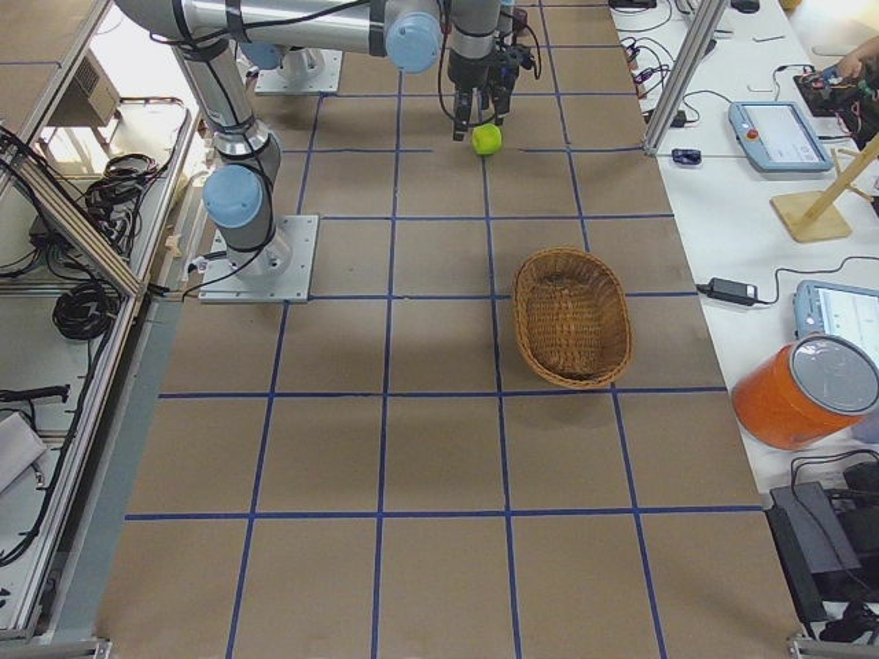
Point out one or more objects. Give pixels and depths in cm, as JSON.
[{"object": "aluminium frame post", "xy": [697, 44], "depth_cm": 113.3}, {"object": "orange bucket with lid", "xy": [808, 390], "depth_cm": 91.9}, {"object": "black power adapter", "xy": [716, 287], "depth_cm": 126.1}, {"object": "wooden stand", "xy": [815, 214], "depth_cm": 136.2}, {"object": "cable bundle", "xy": [85, 310], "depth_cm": 198.8}, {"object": "black equipment box", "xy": [827, 538], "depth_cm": 90.2}]
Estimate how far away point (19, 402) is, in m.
1.75
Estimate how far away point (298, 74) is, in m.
1.54
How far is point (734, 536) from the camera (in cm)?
92.0
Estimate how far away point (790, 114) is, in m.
1.56
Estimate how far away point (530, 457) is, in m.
1.00
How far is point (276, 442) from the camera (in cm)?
101.6
